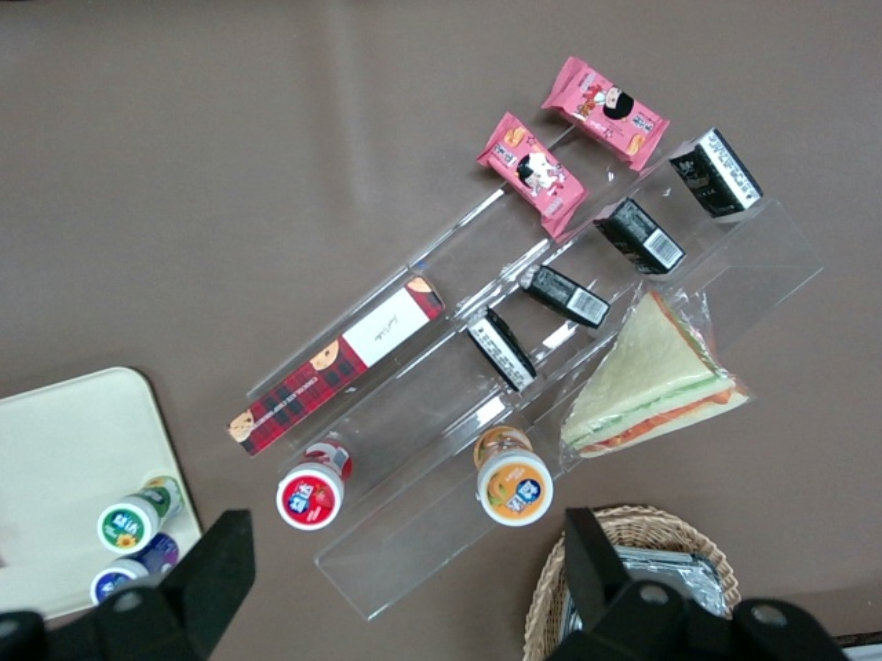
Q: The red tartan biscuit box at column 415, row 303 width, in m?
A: 0.039 m
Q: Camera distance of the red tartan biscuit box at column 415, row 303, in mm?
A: 496 mm
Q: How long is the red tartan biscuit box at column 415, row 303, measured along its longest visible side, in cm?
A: 23.6 cm
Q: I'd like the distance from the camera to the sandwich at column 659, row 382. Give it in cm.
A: 38.4 cm
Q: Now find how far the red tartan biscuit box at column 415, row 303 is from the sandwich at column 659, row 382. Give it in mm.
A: 224 mm
